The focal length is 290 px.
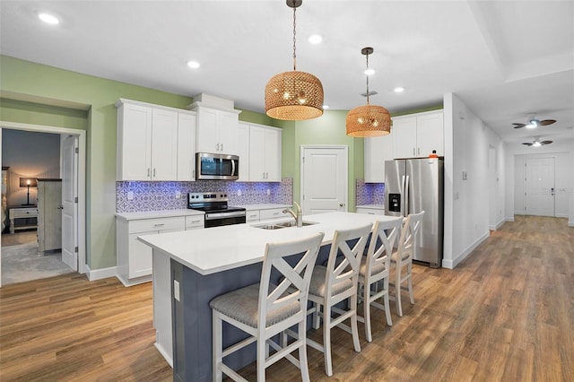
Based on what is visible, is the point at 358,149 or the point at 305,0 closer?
the point at 305,0

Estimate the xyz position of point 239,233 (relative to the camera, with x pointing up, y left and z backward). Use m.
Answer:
(-0.35, 0.40, -2.41)

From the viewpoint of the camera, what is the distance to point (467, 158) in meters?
5.14

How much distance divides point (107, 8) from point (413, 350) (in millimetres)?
3678

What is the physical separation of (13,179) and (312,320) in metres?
8.93

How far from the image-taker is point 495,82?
3924mm

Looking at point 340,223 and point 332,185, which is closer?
point 340,223

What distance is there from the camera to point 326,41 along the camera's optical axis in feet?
9.41

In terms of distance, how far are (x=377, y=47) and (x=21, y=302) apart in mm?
4636

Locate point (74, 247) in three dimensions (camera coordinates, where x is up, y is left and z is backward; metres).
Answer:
(-0.82, 3.04, -4.16)

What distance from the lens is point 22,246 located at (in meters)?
5.69

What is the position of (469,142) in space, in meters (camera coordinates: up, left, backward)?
(0.88, -3.30, -5.25)

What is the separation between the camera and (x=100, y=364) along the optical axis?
6.89 feet

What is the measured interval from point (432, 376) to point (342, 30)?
2.86 meters

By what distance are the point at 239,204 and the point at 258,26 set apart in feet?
11.1

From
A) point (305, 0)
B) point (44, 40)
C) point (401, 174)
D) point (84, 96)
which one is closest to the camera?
point (305, 0)

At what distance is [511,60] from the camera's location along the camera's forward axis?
356 cm

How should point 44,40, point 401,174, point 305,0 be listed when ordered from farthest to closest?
point 401,174
point 44,40
point 305,0

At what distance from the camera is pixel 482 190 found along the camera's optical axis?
6172 mm

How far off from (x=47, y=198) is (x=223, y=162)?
323 centimetres

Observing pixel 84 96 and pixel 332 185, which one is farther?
pixel 332 185

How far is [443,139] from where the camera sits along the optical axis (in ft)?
15.1

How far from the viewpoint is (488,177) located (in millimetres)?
6816
